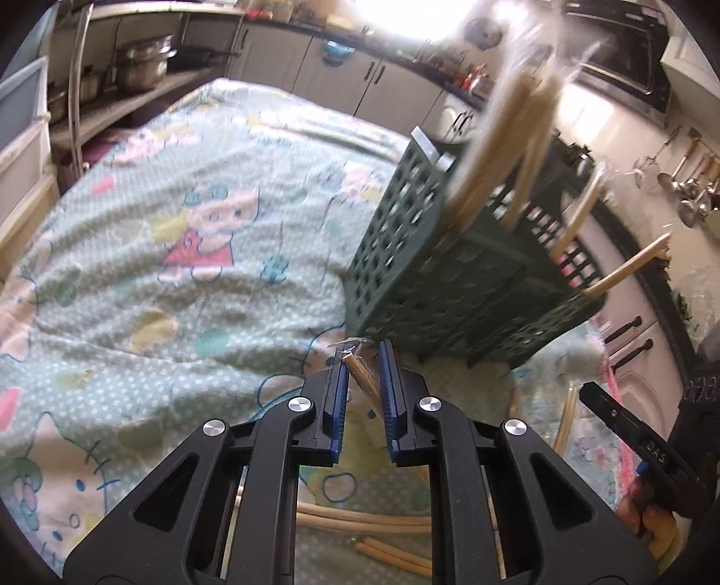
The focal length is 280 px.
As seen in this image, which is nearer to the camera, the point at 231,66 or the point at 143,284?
the point at 143,284

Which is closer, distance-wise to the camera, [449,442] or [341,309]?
[449,442]

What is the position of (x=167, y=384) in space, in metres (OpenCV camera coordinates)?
(-0.098, 0.050, 0.110)

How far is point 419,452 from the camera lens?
0.065m

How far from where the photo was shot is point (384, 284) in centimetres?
13.7

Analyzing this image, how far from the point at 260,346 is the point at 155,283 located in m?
0.082

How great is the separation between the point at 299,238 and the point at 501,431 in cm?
19.4

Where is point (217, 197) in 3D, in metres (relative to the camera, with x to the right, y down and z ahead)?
(-0.122, -0.077, 0.207)

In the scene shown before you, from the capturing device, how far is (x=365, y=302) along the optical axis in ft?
0.535

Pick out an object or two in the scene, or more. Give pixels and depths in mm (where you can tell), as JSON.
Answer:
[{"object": "tablecloth", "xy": [179, 269], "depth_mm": 156}, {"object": "open shelf", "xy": [134, 99]}, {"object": "green caddy", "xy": [455, 279], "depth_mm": 128}]

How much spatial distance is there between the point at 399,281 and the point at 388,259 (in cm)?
2.1

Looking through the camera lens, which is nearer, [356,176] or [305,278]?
[305,278]

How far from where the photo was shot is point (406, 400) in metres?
0.083

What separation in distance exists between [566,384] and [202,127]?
0.552m

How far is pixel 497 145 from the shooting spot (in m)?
0.063

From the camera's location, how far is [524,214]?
180 millimetres

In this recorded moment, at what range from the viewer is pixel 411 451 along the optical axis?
0.065 meters

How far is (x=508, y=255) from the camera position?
4.54 inches
